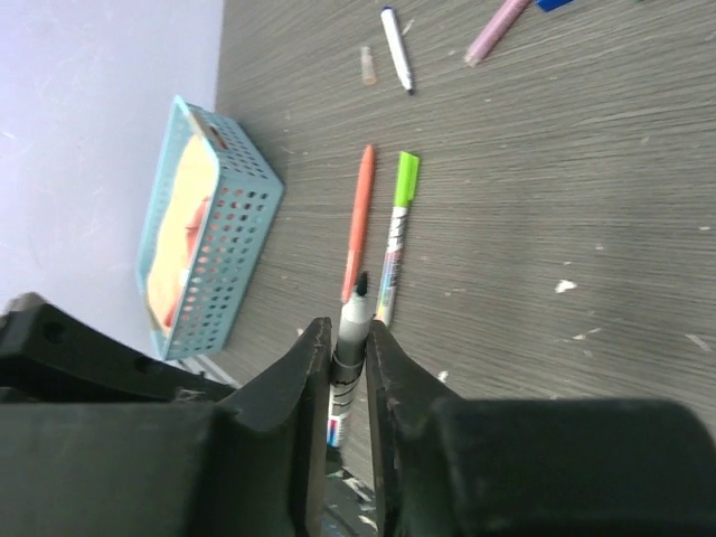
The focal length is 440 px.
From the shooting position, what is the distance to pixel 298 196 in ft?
1.540

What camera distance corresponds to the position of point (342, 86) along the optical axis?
41.3 centimetres

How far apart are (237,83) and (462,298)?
1.599 ft

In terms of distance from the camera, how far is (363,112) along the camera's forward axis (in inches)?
15.27

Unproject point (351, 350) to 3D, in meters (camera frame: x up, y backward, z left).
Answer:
(-0.022, -0.128, 0.000)

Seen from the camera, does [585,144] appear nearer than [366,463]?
Yes

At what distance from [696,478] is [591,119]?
0.247m

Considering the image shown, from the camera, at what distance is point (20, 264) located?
610 millimetres

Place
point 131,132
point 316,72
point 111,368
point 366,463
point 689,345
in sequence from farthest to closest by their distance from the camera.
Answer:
1. point 131,132
2. point 316,72
3. point 366,463
4. point 689,345
5. point 111,368

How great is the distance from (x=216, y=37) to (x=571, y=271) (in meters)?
0.715

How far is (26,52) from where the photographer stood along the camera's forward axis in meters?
0.581

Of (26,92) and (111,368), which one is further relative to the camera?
(26,92)

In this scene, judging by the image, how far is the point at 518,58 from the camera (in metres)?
0.268

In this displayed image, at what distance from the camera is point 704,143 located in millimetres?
194

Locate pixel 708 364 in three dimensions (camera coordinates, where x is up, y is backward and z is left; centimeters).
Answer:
(-4.0, -19.0, -15.6)

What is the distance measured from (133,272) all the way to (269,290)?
314 millimetres

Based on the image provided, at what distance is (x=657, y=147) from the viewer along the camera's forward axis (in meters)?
0.208

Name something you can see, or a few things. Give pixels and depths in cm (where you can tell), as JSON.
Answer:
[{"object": "orange pen", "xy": [358, 222], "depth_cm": 37.3}, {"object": "blue cap", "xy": [556, 5]}, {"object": "green-ended pen", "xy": [398, 224], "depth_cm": 33.7}, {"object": "pink pen", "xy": [496, 30], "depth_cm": 27.3}]
